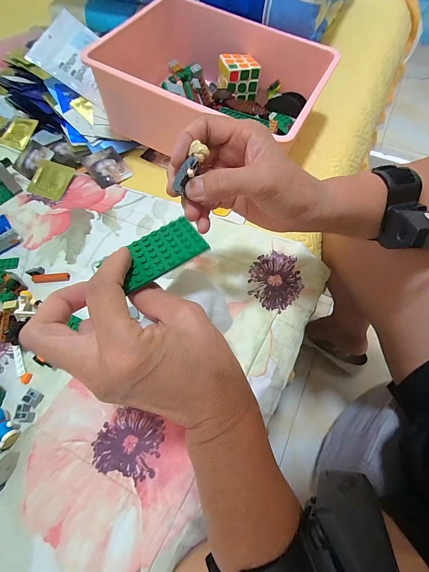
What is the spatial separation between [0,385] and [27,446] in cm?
7.9

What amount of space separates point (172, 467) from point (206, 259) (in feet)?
0.768

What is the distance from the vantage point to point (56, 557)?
245 millimetres

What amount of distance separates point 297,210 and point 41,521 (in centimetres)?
35.5

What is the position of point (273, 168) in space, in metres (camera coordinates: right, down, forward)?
(0.044, -0.087, 0.213)

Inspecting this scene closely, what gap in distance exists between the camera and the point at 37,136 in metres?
0.511

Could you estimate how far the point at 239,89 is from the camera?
0.471 meters

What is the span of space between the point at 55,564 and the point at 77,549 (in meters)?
0.020

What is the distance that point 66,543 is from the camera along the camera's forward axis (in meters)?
0.248

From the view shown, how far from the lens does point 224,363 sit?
0.562 ft

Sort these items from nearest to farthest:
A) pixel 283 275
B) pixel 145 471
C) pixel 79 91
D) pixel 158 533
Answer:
1. pixel 158 533
2. pixel 145 471
3. pixel 283 275
4. pixel 79 91

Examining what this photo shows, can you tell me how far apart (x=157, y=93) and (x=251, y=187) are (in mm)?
250

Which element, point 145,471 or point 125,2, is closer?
point 145,471

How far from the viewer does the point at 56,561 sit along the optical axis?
9.57 inches

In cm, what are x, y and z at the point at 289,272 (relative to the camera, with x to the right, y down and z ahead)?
(9.6, -1.7, 36.9)

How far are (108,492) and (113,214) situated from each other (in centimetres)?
34.1

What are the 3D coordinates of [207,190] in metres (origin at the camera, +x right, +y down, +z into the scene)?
(-0.005, -0.074, 0.222)

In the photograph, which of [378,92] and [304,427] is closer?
[378,92]

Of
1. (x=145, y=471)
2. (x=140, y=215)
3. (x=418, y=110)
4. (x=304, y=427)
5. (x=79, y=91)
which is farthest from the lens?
(x=418, y=110)

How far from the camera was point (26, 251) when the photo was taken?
0.407 meters

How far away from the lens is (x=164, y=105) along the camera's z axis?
375 mm

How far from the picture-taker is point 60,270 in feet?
1.272

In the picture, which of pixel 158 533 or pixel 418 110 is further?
pixel 418 110
